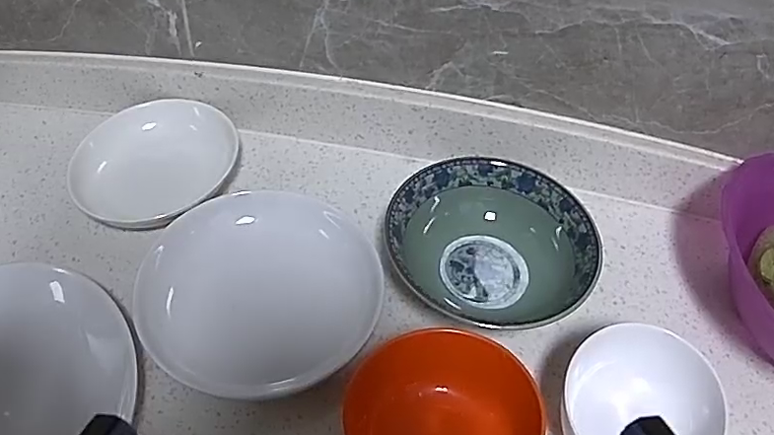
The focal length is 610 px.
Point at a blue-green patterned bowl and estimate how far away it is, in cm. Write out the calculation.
Pixel: (493, 256)
Edge pixels: (388, 208), (597, 278)
Size in pixels = sqrt((597 - 388)^2 + (278 - 208)^2) = 220 px
Physical size: about 14.7 cm
Depth = focal length * physical size / size in pixels = 610 * 14.7 / 220 = 40.8 cm
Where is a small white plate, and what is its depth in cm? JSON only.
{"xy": [155, 163], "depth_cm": 48.2}
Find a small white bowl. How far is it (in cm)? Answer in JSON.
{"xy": [646, 398], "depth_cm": 36.4}
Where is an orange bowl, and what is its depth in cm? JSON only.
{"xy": [444, 419], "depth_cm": 35.0}
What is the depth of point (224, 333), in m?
0.39
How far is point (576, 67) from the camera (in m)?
0.42
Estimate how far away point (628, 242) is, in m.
0.45
